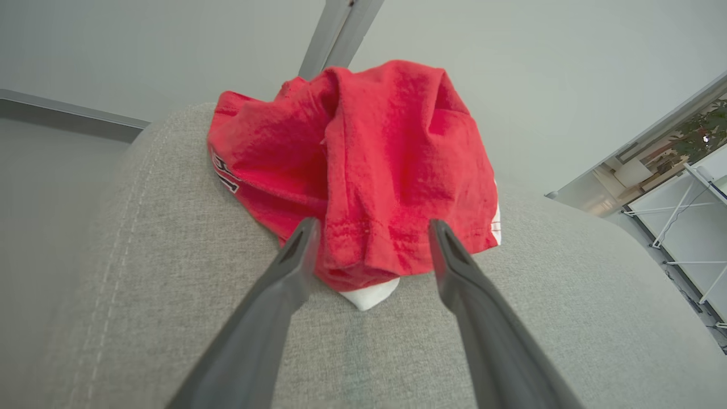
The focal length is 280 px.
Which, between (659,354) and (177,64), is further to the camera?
(177,64)

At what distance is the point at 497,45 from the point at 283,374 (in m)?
0.637

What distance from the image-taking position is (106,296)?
0.132 m

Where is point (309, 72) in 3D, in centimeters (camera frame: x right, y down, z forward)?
(-9.6, -23.5, 50.2)

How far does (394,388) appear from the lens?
0.141 m

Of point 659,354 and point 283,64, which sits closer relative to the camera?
point 659,354

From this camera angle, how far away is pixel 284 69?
0.487 metres

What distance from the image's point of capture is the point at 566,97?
2.214 feet

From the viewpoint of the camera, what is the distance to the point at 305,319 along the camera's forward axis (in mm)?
145

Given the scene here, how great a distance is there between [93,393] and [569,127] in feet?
3.281

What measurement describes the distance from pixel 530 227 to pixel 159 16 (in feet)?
1.926

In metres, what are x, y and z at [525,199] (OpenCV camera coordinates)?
(0.246, -0.005, 0.418)

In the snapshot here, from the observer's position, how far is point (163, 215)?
164 mm

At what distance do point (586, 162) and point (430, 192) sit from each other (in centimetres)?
107.5

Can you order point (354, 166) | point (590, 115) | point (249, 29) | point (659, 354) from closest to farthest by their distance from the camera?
point (354, 166) → point (659, 354) → point (249, 29) → point (590, 115)

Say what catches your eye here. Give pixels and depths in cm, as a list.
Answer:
- seat (171, 284): 14.0 cm

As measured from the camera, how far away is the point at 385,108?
13.4 cm

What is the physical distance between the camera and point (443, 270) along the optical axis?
0.280 feet
